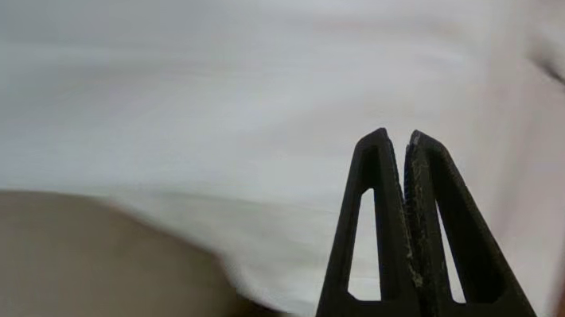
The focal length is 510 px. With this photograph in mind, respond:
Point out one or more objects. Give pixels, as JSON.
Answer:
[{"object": "duvet", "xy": [212, 40]}]

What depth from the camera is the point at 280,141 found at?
253 millimetres

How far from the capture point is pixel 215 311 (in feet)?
4.82

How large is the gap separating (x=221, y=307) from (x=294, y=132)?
1315 millimetres

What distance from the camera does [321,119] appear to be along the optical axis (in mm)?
262

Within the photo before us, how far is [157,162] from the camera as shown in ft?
0.70

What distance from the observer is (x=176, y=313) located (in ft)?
4.26

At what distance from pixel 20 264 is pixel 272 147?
0.78 m

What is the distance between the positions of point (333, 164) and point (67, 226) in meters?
0.80

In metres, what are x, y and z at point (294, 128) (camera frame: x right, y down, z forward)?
(0.007, -0.015, 0.254)

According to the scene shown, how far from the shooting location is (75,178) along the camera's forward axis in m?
0.20

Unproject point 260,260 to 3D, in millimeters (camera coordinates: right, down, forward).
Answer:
(-18, 94, 477)

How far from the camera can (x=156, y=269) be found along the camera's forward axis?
1201 millimetres

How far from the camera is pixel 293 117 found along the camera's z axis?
0.25 m

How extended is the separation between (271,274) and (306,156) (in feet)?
0.86
